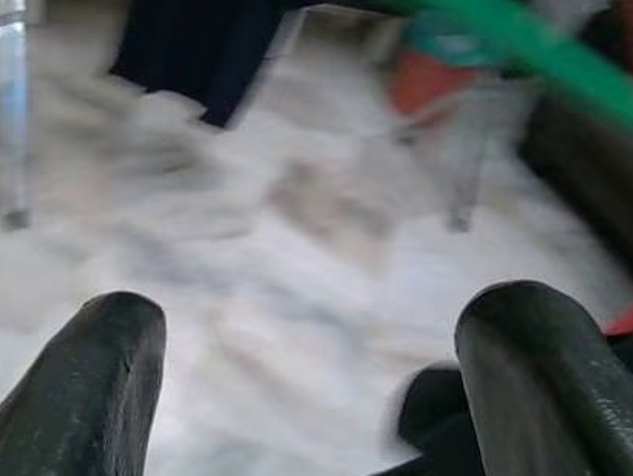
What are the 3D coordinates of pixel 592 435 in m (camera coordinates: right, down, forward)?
(0.028, 0.020, 0.065)

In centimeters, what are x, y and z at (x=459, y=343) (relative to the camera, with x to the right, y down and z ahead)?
(2.4, 1.8, 10.4)

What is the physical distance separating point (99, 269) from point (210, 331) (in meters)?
0.225

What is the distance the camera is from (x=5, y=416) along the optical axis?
0.197ft

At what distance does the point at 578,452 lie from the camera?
0.216 ft

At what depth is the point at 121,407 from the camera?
6.9 centimetres

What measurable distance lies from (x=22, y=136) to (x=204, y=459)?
0.621 m

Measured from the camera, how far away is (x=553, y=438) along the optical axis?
0.231 ft

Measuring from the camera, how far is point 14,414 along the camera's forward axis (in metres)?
0.059

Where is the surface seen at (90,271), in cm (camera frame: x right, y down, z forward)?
(-39.6, 5.8, 106.4)

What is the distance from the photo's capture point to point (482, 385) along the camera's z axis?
0.093 metres

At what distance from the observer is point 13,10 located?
3.187 feet

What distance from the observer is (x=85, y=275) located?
1054 millimetres

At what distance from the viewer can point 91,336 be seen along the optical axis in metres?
0.075

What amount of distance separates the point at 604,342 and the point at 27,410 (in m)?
0.067
